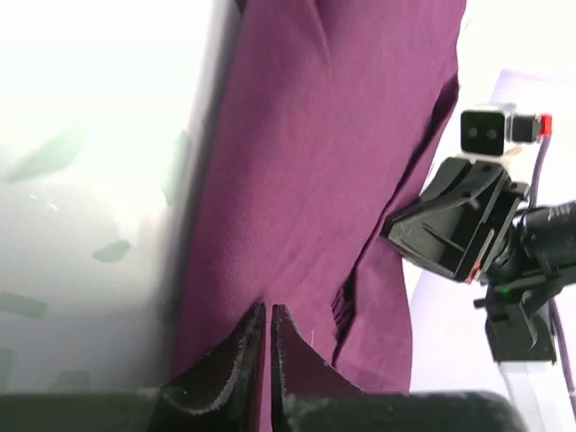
Right now, the fabric @ (340,95) is 8.2 cm from the gripper tips.
